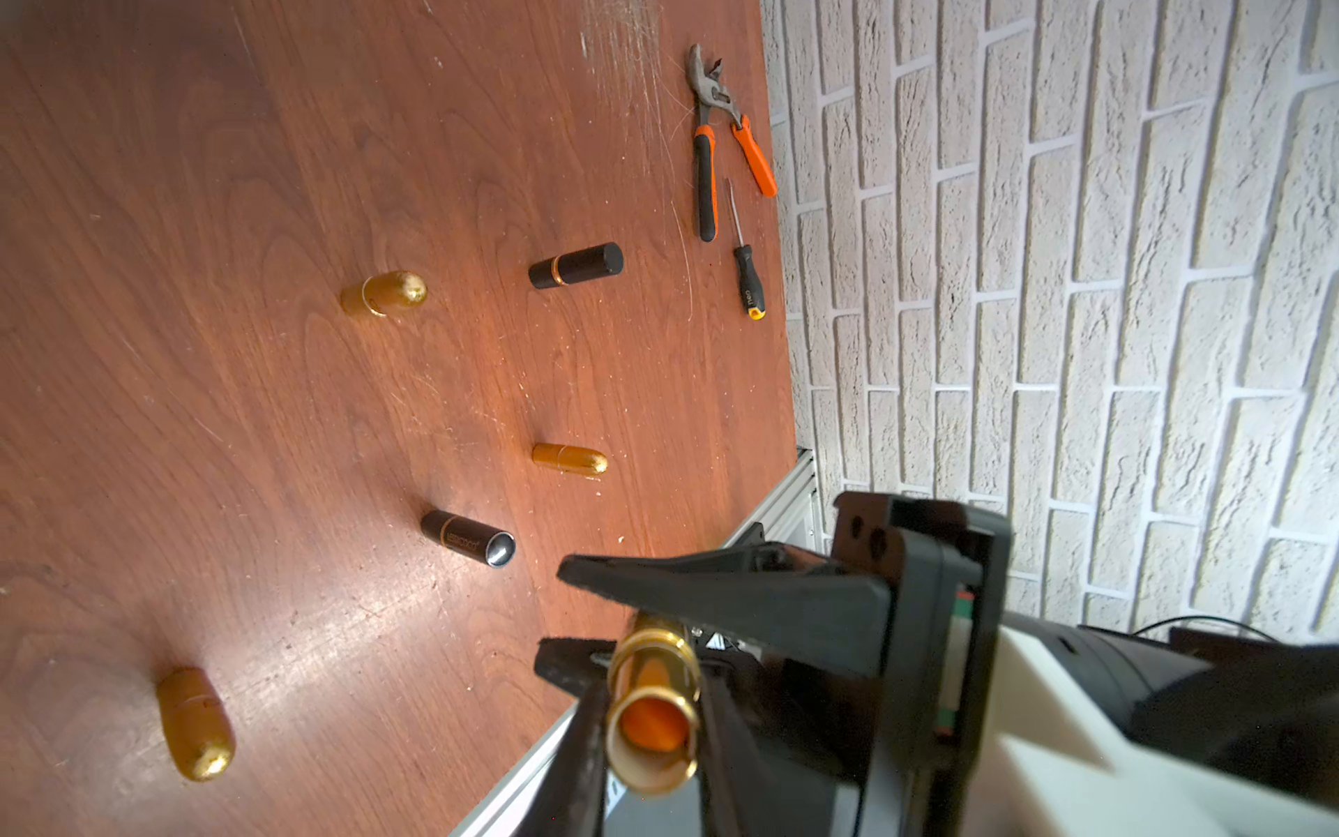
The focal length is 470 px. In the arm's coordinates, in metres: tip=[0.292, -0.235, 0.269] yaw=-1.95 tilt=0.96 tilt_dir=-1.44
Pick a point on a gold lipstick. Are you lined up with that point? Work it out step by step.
Gold lipstick: at (652, 718)
Where the gripper would land if lowered straight down: (295, 514)
Gap right in the image ≈ -0.011 m (as if seen from straight overhead; perspective puts the point's pixel right of the landing spot)
Gap up in the image ≈ 0.005 m (as if seen from straight overhead; perspective puts the point's pixel below the landing spot)
Image right, in the arm's axes = (cos(yaw), sin(yaw)) = (cos(-1.95), sin(-1.95)) = (-0.370, -0.929)
Image up, in the arm's axes = (-sin(yaw), cos(yaw)) = (0.929, -0.370)
Move = gap right · image right + gap up · image up = -0.011 · (-0.370, -0.929) + 0.005 · (0.929, -0.370) = (0.009, 0.008) m
New position = tip + move = (0.292, -0.235) + (0.009, 0.008) = (0.301, -0.227) m
Distance to move = √(0.009² + 0.008²) = 0.012 m
Lined up (within 0.02 m)? 0.012 < 0.02, so yes
